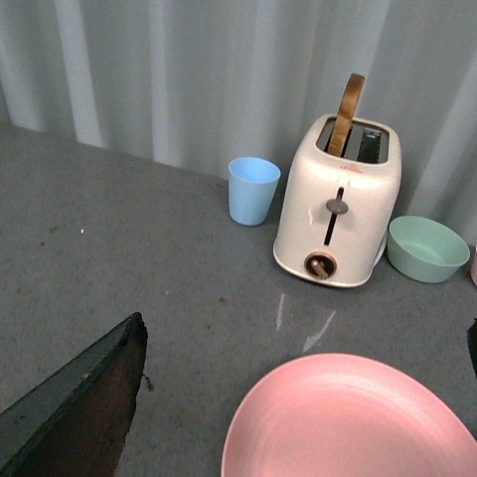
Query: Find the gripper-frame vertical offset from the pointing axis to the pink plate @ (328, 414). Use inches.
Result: Down by 10 in.
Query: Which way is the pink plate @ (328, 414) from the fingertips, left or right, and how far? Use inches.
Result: Right by 2 in.
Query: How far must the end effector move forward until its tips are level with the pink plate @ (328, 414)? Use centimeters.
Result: 17 cm.
